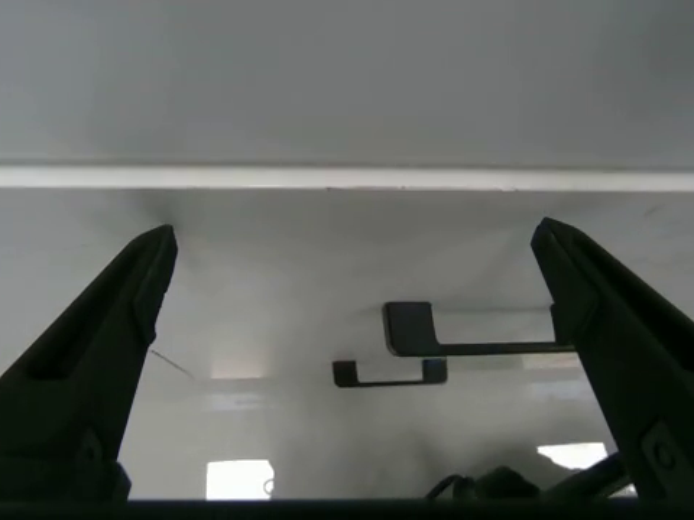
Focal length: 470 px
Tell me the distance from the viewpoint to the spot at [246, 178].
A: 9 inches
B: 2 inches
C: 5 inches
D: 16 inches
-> C
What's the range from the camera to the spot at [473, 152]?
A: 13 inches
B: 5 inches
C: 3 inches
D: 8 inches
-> B
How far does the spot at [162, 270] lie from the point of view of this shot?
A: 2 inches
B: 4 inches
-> B
